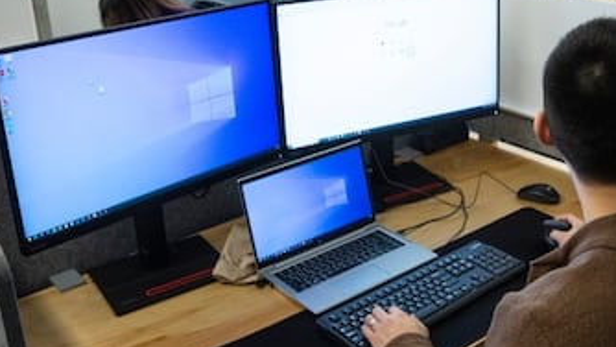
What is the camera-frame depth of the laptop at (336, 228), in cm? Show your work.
Edge pixels: (240, 182), (434, 258)
True size across the line of sight ≈ 35.5 cm
Apparent size = sqrt((434 - 240)^2 + (258 - 182)^2) = 208 px
Focal length ≈ 800 px
Depth = focal length * true size / apparent size = 800 * 35.5 / 208 = 136.5 cm
